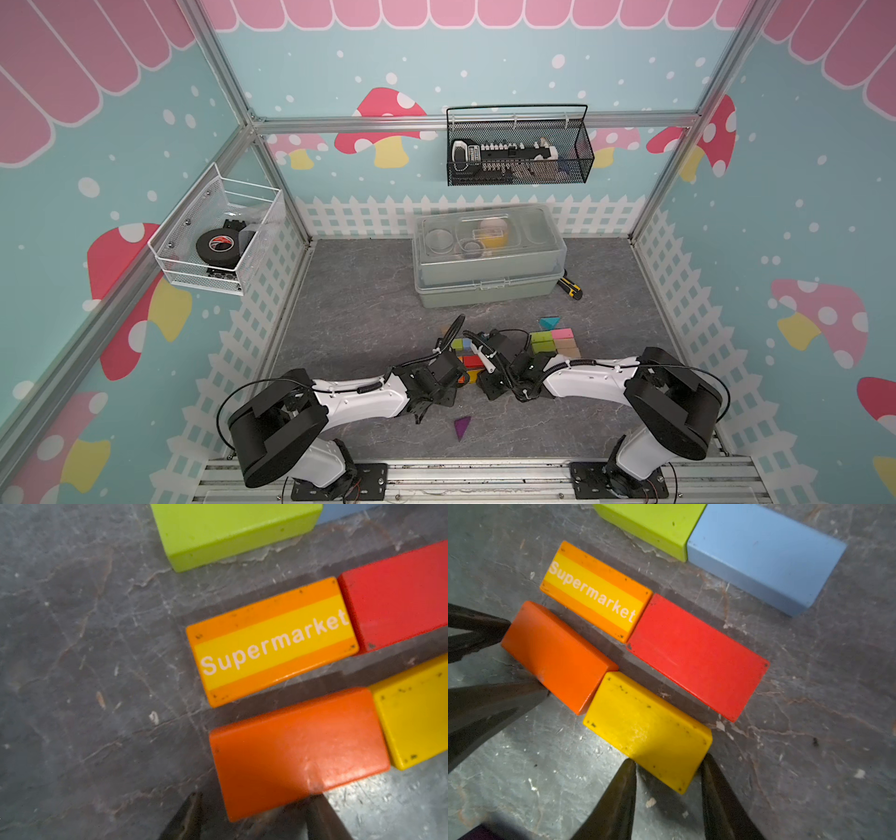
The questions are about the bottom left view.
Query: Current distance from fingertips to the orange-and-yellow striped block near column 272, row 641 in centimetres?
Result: about 6.1 centimeters
